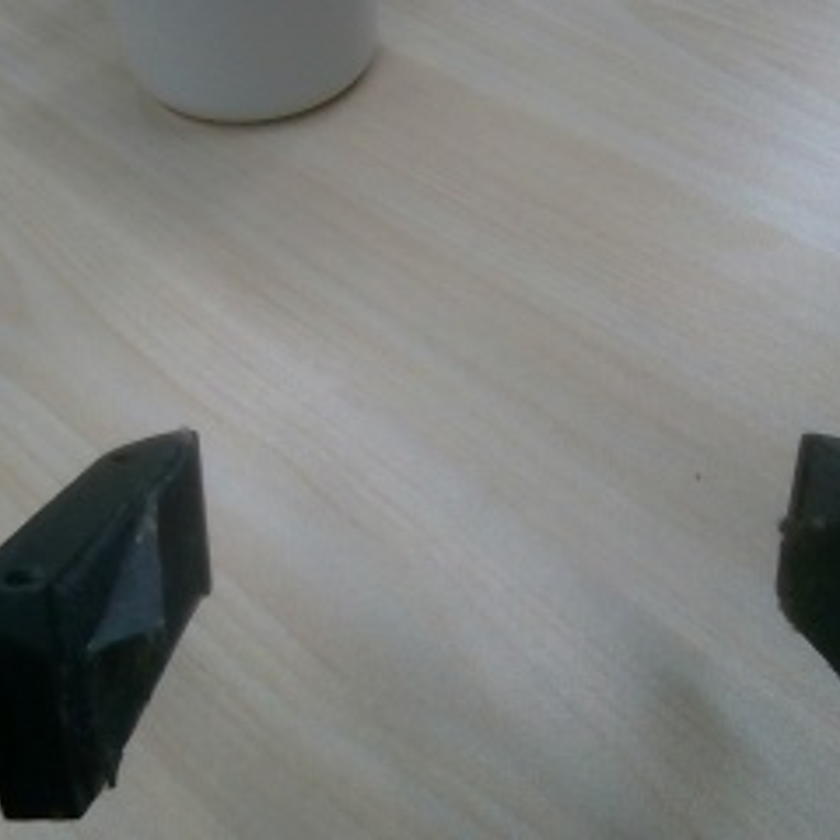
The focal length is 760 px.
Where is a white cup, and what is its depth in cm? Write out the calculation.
Position in the image: (236, 61)
Endpoints: (131, 61), (369, 61)
Span in the image = 369 - 131 = 238 px
Real span ≈ 6.2 cm
Distance from the camera = focal length * real span / span in the image = 760 * 6.2 / 238 = 19.8 cm
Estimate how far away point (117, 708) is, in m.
0.073
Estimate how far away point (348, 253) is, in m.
0.174
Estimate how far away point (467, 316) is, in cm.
16.3
